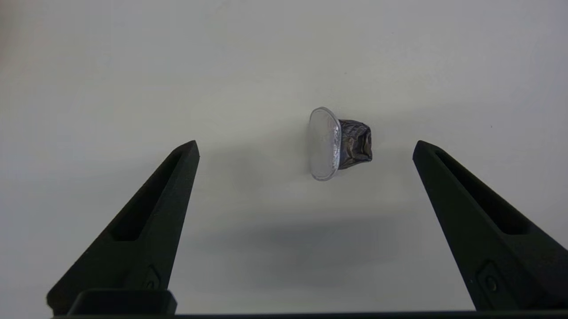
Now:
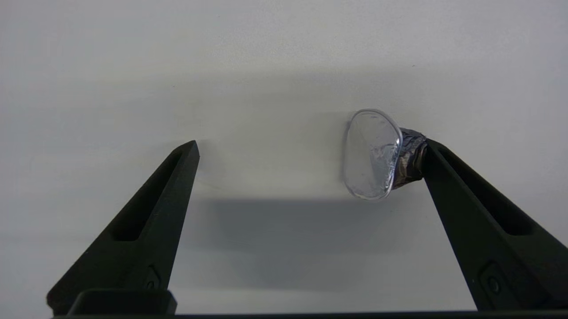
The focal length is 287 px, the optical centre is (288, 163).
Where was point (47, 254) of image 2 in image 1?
hidden
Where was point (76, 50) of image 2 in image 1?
[101, 99]
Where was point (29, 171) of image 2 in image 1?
[70, 196]
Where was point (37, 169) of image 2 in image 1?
[76, 194]
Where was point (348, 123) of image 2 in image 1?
[309, 124]
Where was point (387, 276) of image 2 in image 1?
[367, 256]
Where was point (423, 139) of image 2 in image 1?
[365, 127]
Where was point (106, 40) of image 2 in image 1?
[122, 89]
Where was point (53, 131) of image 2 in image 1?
[86, 162]
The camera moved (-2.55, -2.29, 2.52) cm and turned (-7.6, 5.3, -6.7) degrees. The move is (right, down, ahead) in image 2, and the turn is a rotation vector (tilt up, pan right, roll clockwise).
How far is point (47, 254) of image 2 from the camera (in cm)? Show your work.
Match in image 1: hidden, so can't triangulate
Depth ≈ 15.1 cm
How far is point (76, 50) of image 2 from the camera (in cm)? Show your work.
Match in image 1: (101, 99)
Lens distortion: small
Without the rotation = (101, 99) rotated by (7.6, -5.3, 6.7) degrees = (63, 25)
Parallax in y = 25 − 50 = -25 px
Pixels from centre = 25 − 163 = -138 px
Depth = (focal length × move down − pixels from centre × move ahead) ÷ parallax = (287 × (-2.29) − (-138) × 2.52) ÷ (-25) = (-657.23 − (-347.76)) ÷ (-25) = -309.47 ÷ (-25) = 12.4 cm
